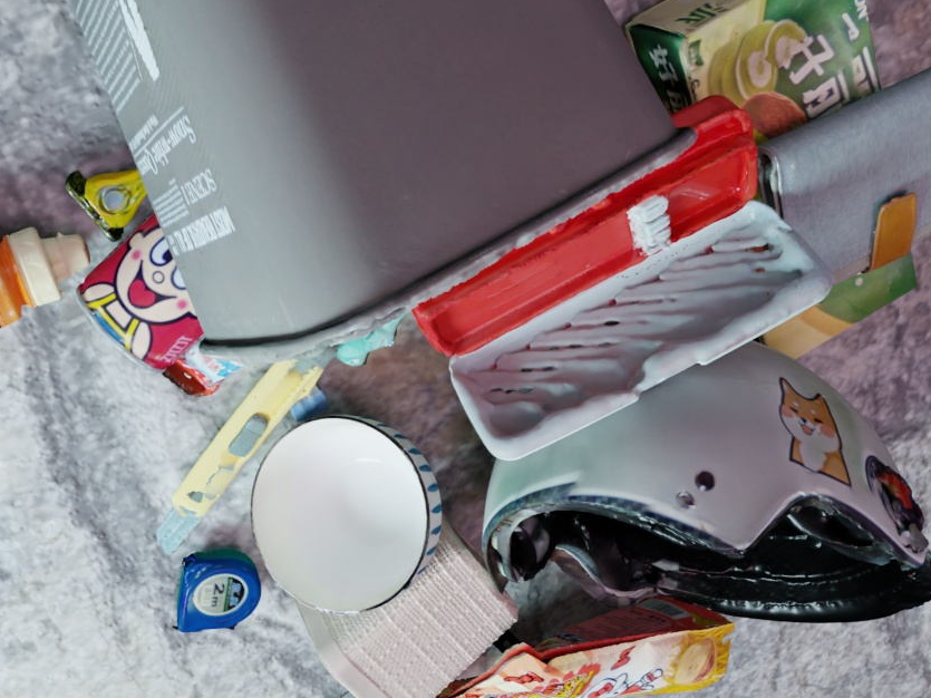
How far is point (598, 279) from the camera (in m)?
0.49
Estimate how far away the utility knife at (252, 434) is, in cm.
62.2
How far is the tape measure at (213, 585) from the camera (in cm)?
66.0
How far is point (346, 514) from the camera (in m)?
0.59
